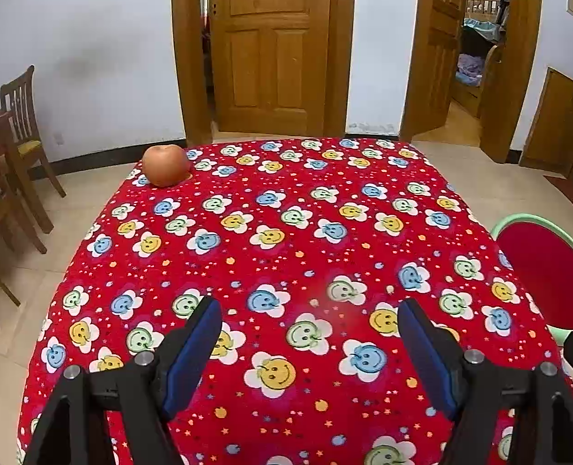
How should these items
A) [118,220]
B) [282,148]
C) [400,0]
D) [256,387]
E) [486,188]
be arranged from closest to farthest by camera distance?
[256,387] → [118,220] → [282,148] → [400,0] → [486,188]

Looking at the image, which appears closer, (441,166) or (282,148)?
(282,148)

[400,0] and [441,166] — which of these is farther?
[441,166]

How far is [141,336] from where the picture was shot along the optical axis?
0.22m

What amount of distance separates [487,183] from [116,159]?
2496 millimetres

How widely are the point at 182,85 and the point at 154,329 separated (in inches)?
61.47

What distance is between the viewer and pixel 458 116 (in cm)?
246.2

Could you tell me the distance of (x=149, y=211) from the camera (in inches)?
14.13

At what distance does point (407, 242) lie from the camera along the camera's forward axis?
29.9 cm

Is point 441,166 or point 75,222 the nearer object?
point 75,222

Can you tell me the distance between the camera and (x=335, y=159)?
1.485 ft

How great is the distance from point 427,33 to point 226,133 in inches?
59.06

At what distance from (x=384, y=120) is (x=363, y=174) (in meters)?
1.35

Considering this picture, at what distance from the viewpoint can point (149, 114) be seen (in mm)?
1488

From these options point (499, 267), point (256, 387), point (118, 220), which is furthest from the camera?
point (118, 220)

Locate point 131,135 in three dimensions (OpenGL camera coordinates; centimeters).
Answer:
(-103.7, 62.4, -157.3)

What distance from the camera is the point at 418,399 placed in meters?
0.17

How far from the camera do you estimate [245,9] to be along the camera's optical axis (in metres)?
1.33

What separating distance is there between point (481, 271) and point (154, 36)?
1741 millimetres

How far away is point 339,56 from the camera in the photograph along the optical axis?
1.28 metres

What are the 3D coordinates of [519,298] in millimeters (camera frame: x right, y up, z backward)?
(253, -76, -224)

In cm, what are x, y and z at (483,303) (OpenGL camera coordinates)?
(19.7, -7.4, -22.8)

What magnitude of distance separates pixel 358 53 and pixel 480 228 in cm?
135.9
